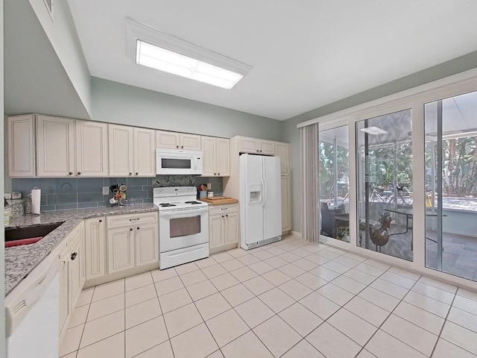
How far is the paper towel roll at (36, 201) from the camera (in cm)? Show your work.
Edge pixels: (36, 187), (36, 214)
Physical size ≈ 31.0 cm
Apparent size = 214 - 187 = 27 px
Focal length ≈ 190 px
Depth = focal length * physical size / apparent size = 190 * 31.0 / 27 = 218.1 cm
